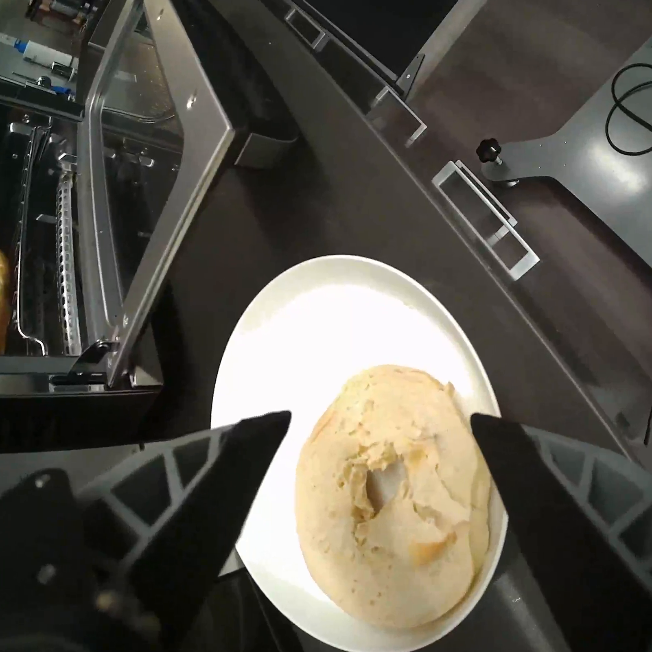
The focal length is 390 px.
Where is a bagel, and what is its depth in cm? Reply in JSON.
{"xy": [391, 470], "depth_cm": 16.1}
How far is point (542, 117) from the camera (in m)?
0.994
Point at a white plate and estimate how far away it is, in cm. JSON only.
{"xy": [337, 316], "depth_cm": 20.1}
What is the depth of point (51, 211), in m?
0.384
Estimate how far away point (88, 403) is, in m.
0.228
